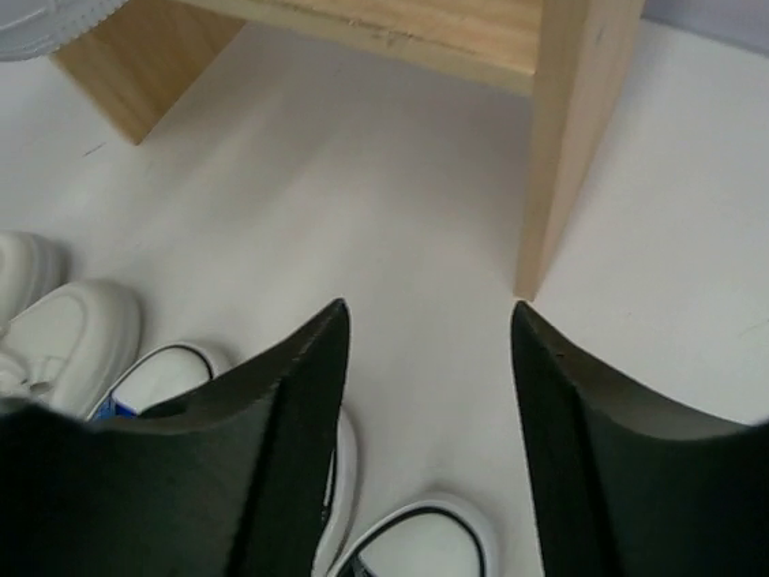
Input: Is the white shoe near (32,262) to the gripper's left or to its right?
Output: left
